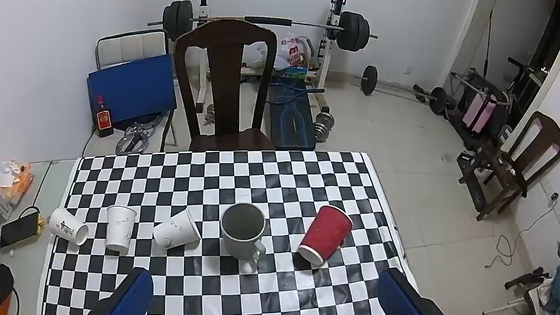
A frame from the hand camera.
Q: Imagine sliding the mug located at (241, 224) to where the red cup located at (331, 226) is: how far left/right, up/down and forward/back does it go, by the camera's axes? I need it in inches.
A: right by 7.4, then down by 0.2, then back by 0.2
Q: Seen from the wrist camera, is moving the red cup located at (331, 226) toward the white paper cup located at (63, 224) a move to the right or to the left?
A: left
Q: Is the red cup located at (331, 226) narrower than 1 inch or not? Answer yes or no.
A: no
